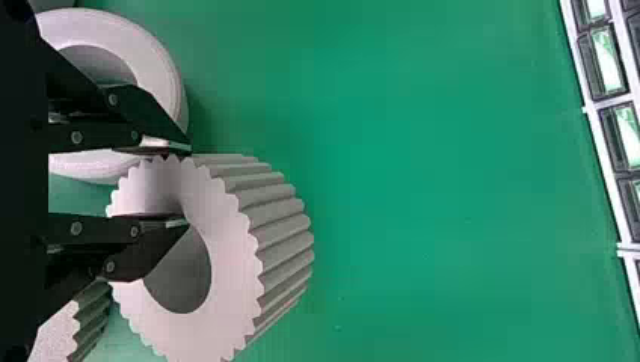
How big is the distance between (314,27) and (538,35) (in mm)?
264

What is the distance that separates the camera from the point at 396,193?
11.52 inches

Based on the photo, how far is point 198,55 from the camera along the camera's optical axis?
250mm

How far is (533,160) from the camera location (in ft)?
1.136

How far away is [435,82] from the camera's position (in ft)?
1.034

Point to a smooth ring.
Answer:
(162, 68)

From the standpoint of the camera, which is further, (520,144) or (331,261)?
(520,144)

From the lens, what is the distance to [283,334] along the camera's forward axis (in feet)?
0.831

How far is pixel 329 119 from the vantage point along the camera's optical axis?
279 millimetres

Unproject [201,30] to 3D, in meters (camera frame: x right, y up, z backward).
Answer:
(-0.093, 0.119, -0.252)

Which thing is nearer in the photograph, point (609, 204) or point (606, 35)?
point (606, 35)

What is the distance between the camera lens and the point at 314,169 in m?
0.271

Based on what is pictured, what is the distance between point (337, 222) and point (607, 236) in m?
0.330

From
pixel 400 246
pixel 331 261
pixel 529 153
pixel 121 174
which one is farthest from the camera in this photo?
pixel 529 153

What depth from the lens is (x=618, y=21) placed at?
324 millimetres

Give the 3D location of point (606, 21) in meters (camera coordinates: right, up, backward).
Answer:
(0.293, 0.167, -0.333)

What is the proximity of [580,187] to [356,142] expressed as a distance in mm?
276

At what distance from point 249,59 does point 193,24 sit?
0.048 m
